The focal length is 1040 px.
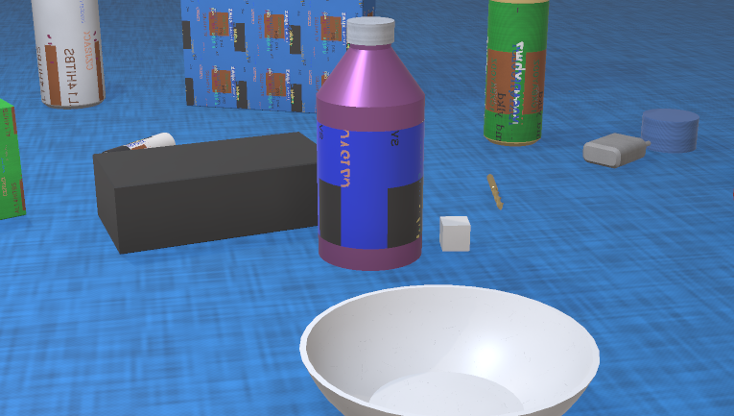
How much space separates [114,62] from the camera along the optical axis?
131.1cm

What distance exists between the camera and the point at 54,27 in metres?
1.049

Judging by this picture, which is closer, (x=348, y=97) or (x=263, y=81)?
(x=348, y=97)

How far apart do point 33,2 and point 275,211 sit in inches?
18.58

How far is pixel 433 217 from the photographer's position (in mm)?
768

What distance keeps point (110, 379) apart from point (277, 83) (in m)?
0.571

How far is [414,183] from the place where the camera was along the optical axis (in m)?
0.668

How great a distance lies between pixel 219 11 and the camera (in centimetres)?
105.3

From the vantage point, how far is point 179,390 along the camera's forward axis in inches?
20.62

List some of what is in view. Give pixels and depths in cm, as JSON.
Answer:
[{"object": "plug", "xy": [614, 150], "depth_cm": 87.8}, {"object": "bottle", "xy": [370, 155], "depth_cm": 64.6}, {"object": "box", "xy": [206, 190], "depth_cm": 70.8}]

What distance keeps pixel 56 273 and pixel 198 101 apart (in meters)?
0.451

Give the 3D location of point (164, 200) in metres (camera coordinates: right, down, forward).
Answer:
(-0.136, -0.005, 0.698)

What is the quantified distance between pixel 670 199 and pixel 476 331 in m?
0.327

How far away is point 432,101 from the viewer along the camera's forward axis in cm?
111.5

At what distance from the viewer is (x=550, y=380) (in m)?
0.503

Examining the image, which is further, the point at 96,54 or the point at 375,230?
the point at 96,54

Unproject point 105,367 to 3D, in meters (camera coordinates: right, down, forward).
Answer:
(-0.138, 0.084, 0.547)

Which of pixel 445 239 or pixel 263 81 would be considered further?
pixel 263 81
